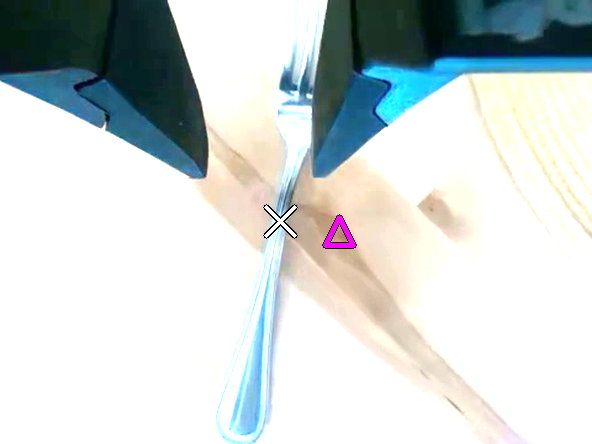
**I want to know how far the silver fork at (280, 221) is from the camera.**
approximately 0.163 meters

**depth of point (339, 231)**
approximately 0.162 meters

